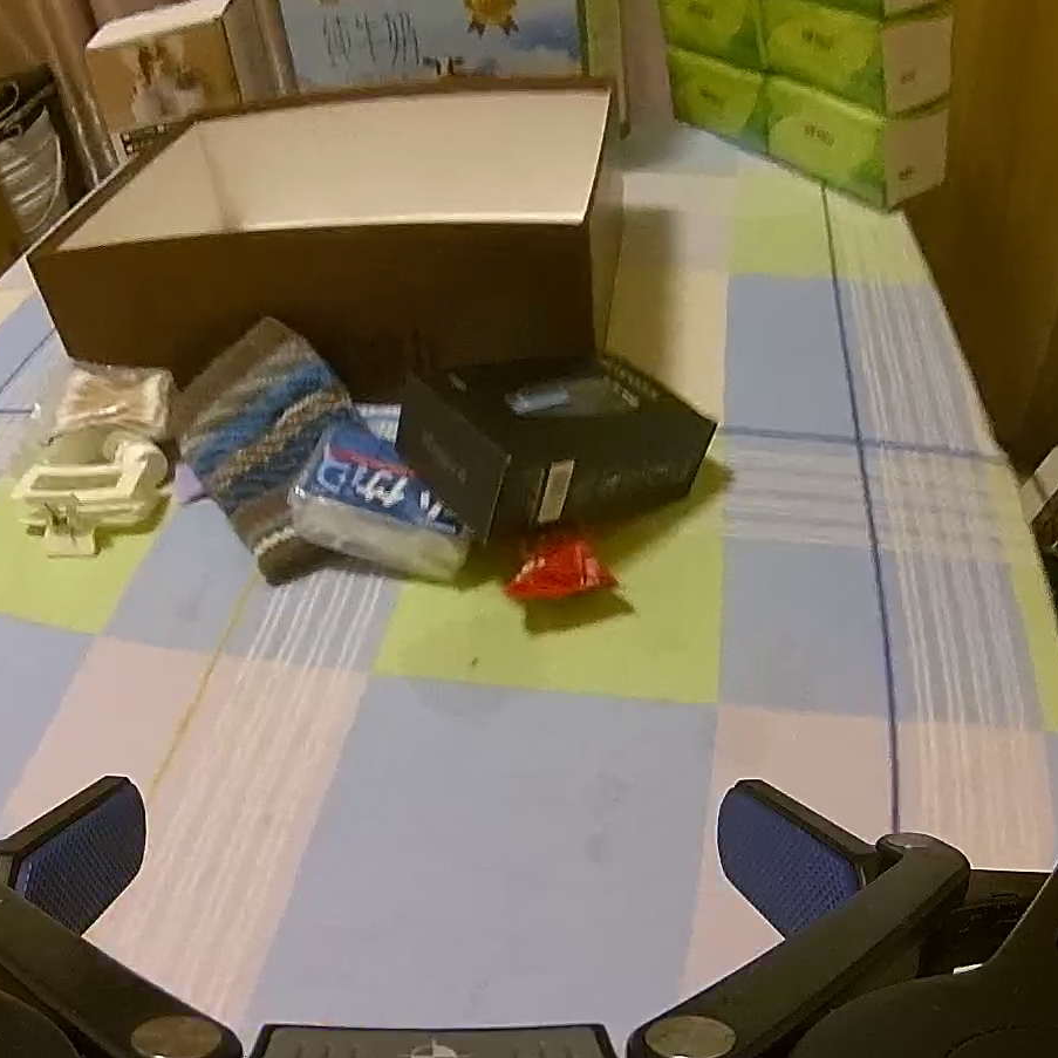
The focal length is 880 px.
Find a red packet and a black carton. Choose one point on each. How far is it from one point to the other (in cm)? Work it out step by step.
Red packet: at (561, 566), depth ≈ 36.9 cm
Black carton: at (529, 445), depth ≈ 34.9 cm
Gap across the image ≈ 5.1 cm
Depth gap = 36.9 - 34.9 = 2.0 cm
Straight-line distance = √(gap across the image² + depth gap²) = √(5.1² + 2.0²) = 5.5 cm
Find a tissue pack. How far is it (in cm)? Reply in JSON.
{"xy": [880, 65], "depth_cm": 49.4}
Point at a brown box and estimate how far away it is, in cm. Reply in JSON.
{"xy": [411, 227], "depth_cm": 41.0}
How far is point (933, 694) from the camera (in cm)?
32.0
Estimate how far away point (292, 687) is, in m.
0.377
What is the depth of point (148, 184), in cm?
57.9
